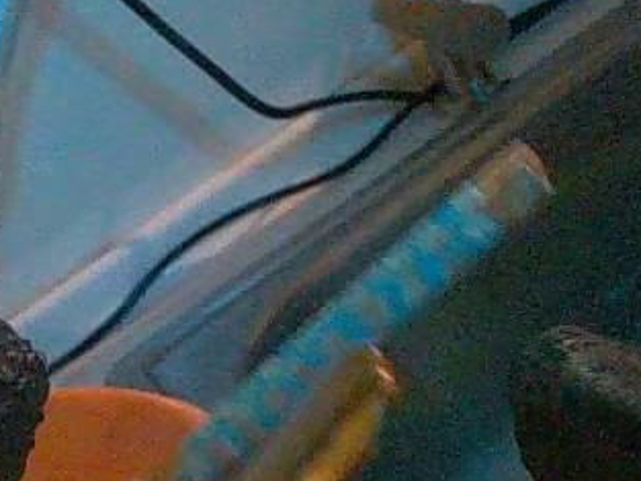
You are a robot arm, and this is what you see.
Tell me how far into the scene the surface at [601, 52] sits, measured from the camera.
The camera is 0.459 meters from the surface at [601, 52].
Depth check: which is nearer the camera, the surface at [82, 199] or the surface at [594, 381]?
The surface at [594, 381] is the nearer one.
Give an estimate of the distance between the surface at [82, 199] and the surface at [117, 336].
~0.078 meters
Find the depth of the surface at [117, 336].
0.431 meters from the camera.
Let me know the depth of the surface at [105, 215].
0.450 meters or so.
